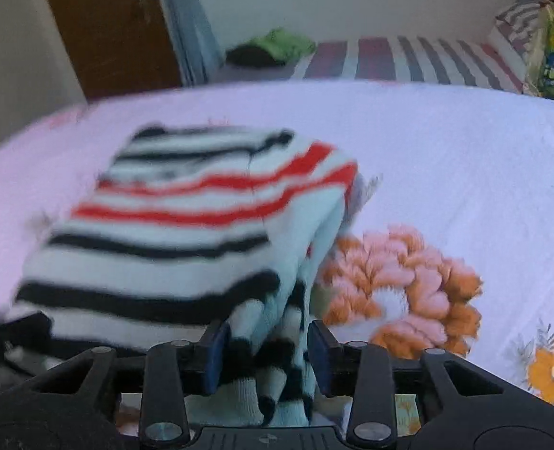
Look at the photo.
How far away does the garment at (x=198, y=228) sit from the point where this was shot? Reply in plain English.

Along the camera's viewing axis, the garment at (x=198, y=228) is 0.20m out.

What's the distance to the surface at (x=26, y=204) from the camera position? Reply in plain English.

The depth of the surface at (x=26, y=204) is 0.37m.

Say which is nearer to the lens: the surface at (x=110, y=326) or the surface at (x=410, y=256). Reply in plain English.

Looking at the surface at (x=110, y=326) and the surface at (x=410, y=256), what sits nearer the lens is the surface at (x=110, y=326).

What depth does the camera see the surface at (x=61, y=259) at? Reply in plain English.

Looking through the camera, the surface at (x=61, y=259) is about 0.19m away.

the camera and the surface at (x=318, y=60) less than 0.7m apart?

Nope

Which one is more in the foreground, the surface at (x=320, y=90) or the surface at (x=263, y=19)? Reply in plain English.

The nearer to the camera, of the surface at (x=320, y=90) and the surface at (x=263, y=19), is the surface at (x=320, y=90).

Measure the surface at (x=318, y=60) to the garment at (x=198, y=228), straight line. Reply in plain English.

The straight-line distance between the surface at (x=318, y=60) and the garment at (x=198, y=228) is 1.41m.

